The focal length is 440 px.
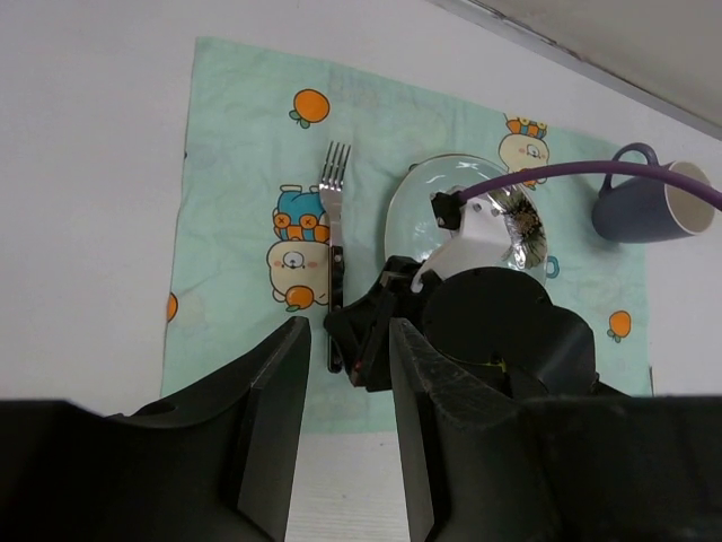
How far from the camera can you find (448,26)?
50.0 centimetres

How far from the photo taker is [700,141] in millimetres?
636

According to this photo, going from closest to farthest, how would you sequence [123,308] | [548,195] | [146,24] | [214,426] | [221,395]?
1. [214,426]
2. [221,395]
3. [123,308]
4. [146,24]
5. [548,195]

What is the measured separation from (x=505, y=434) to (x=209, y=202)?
38.6 centimetres

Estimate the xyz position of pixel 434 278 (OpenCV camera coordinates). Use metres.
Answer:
(0.044, 0.001, 0.276)

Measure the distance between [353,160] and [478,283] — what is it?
0.264 metres

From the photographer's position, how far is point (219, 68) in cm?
40.3

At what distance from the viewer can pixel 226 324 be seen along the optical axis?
0.380 meters

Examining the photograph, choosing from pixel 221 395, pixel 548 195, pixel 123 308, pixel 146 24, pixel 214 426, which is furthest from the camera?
pixel 548 195

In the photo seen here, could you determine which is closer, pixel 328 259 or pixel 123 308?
pixel 123 308

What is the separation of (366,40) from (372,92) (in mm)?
58

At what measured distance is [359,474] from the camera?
1.338 ft

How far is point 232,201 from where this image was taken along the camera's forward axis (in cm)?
39.4

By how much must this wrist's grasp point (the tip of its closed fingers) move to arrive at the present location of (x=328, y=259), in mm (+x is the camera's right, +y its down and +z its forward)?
(-27, -33, 262)

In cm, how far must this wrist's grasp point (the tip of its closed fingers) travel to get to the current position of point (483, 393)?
7.3

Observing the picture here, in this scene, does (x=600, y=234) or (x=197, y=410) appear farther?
(x=600, y=234)

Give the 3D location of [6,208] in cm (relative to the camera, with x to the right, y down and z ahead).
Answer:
(-27.4, -5.3, 33.4)

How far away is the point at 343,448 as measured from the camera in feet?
1.329

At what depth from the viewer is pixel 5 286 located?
329mm

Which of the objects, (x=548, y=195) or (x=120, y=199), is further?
(x=548, y=195)

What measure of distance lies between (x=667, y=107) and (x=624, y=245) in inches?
9.11

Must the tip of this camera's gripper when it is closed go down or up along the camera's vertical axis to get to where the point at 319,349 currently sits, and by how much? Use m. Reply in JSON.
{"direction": "down", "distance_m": 0.050}

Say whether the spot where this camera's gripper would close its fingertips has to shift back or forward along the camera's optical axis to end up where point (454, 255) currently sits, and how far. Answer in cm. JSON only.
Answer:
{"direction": "forward", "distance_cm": 12.6}

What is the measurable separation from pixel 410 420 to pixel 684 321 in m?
0.647

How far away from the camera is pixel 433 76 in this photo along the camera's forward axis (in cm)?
48.5

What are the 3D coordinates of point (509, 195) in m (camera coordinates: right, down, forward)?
(0.161, -0.090, 0.488)

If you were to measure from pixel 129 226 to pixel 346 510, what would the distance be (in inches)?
12.34
